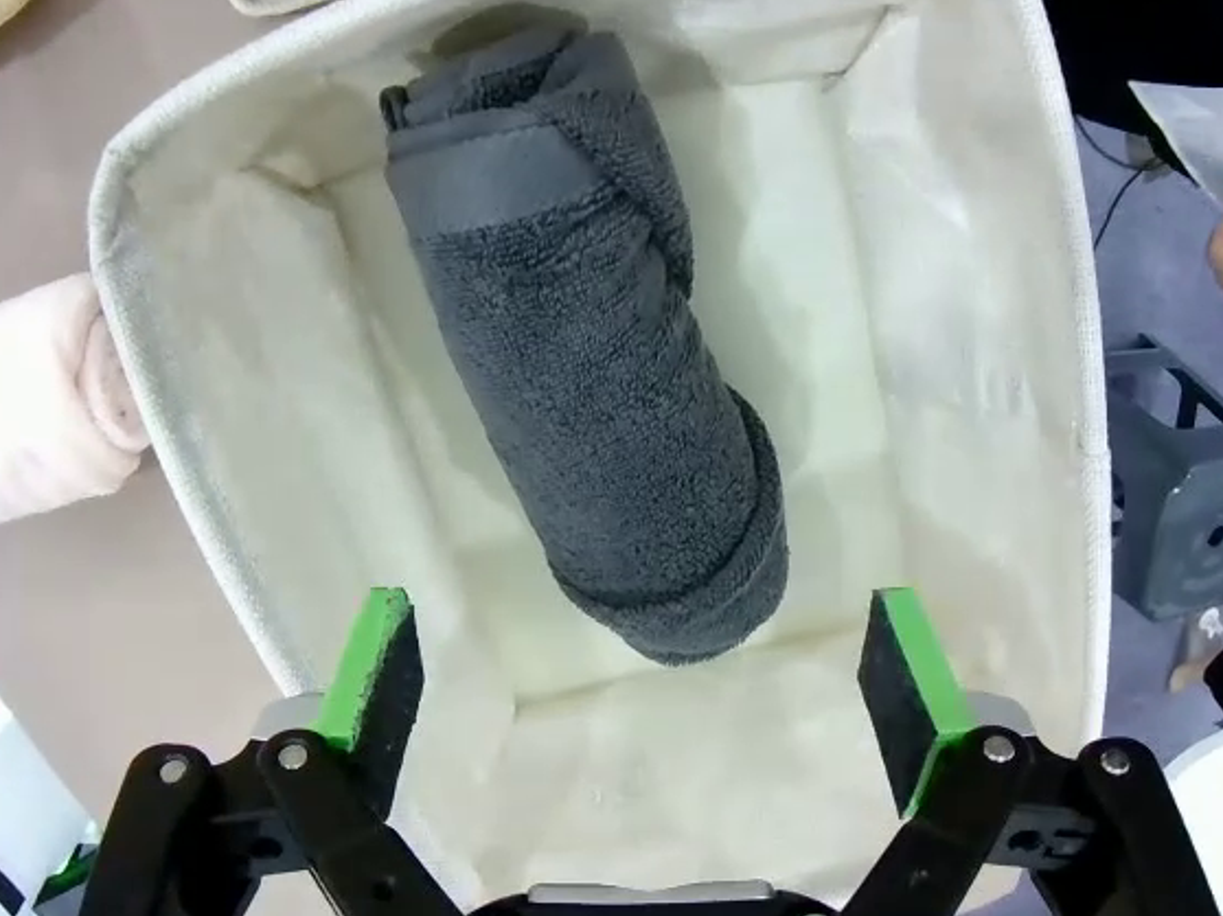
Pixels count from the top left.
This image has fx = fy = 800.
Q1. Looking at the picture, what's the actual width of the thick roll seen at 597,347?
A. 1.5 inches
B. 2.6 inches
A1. B.

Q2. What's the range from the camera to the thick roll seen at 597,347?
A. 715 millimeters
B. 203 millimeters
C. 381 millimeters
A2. B.

